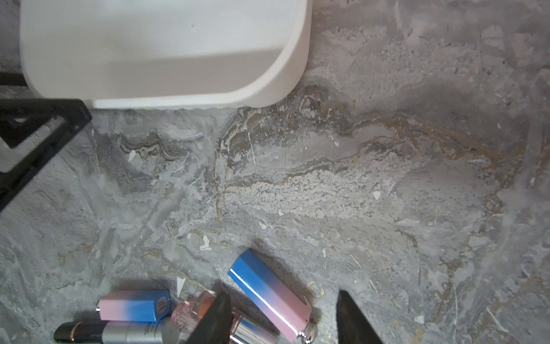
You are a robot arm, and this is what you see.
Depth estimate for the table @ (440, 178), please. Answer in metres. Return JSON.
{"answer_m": 0.165}
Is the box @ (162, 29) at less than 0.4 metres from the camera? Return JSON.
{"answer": true}
